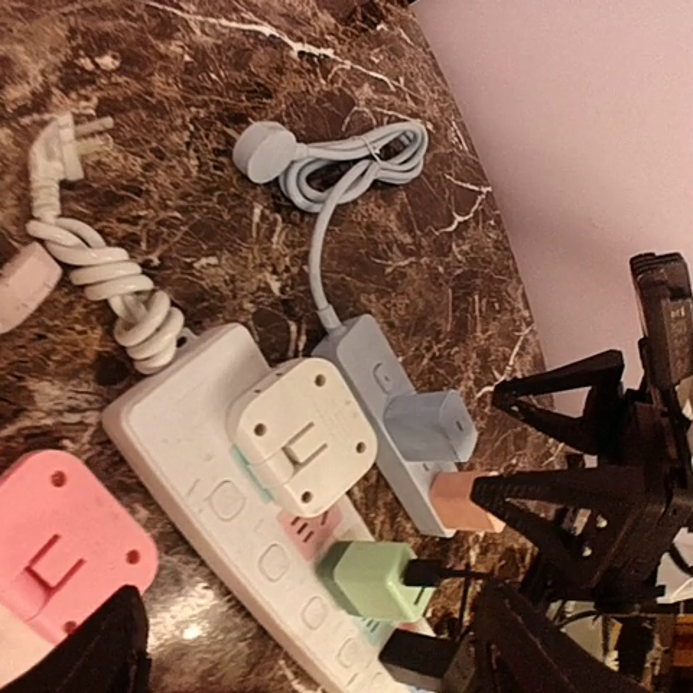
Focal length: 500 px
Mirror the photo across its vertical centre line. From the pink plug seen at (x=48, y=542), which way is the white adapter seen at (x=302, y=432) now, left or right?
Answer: left
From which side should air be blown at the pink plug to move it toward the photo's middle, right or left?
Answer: left
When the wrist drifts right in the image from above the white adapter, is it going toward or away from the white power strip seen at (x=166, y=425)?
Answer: away from
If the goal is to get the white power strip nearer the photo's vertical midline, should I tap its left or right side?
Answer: left
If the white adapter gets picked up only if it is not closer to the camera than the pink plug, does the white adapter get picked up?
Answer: yes
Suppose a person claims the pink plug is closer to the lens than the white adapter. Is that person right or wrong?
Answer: right
